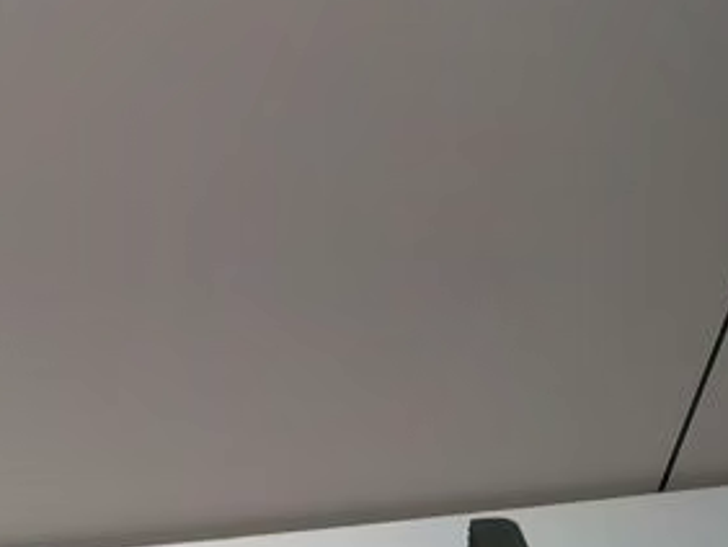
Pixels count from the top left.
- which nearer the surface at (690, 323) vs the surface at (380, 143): The surface at (380, 143).
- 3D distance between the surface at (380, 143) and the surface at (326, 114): 1.2 in.
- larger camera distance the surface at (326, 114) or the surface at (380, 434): The surface at (380, 434).
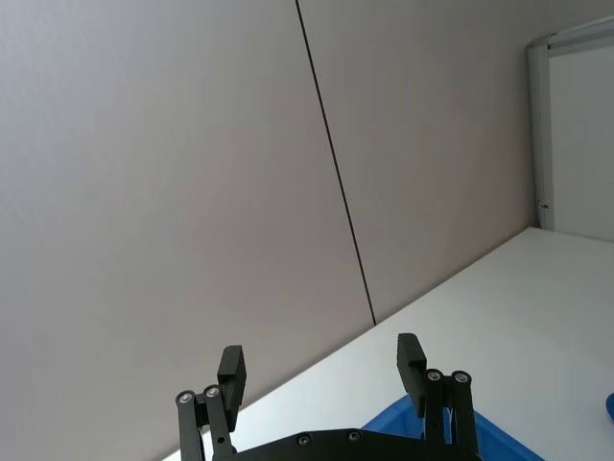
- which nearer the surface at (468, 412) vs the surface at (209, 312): The surface at (468, 412).
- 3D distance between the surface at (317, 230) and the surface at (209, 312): 7.2 in.
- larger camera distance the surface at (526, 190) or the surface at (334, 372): The surface at (526, 190).
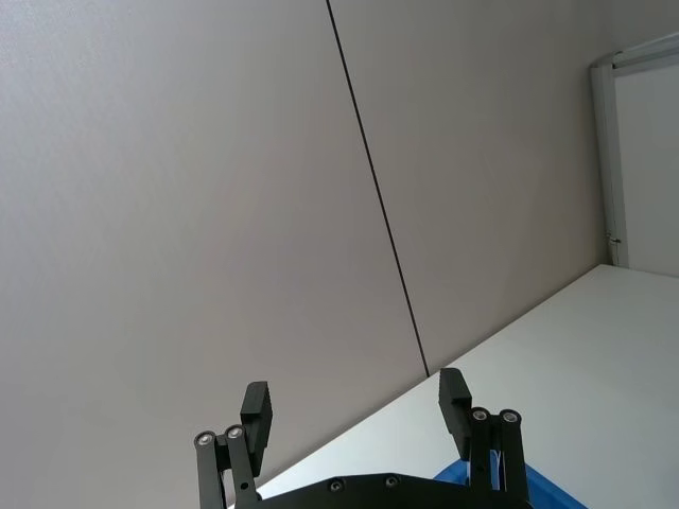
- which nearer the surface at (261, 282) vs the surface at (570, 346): The surface at (261, 282).
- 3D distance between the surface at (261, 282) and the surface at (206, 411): 6.3 in.
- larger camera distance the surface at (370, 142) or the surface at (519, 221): The surface at (519, 221).
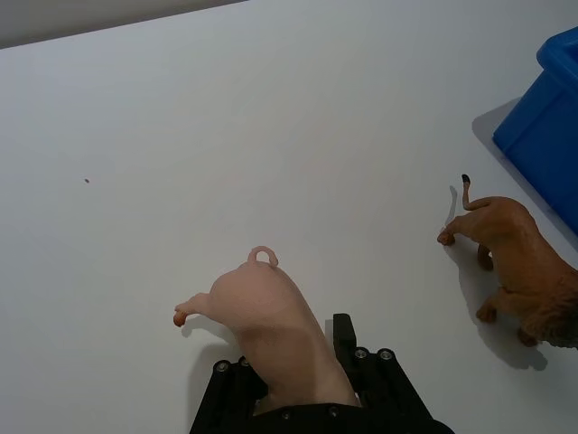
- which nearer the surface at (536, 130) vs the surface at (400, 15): The surface at (536, 130).
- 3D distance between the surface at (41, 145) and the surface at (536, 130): 11.8 in.
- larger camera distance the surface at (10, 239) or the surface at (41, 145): The surface at (41, 145).
